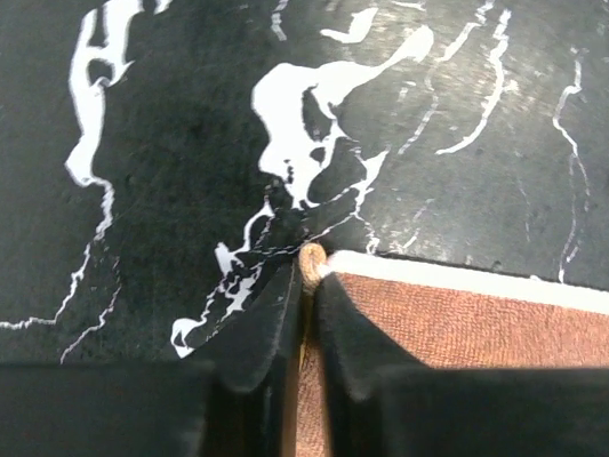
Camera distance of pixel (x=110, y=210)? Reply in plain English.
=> 14.1 centimeters, roughly.
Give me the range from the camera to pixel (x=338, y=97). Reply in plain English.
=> Roughly 13.0 centimeters from the viewpoint.
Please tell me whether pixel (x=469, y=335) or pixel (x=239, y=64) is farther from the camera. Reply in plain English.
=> pixel (x=469, y=335)
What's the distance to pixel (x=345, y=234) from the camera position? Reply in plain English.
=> Estimated at 14.6 centimeters.
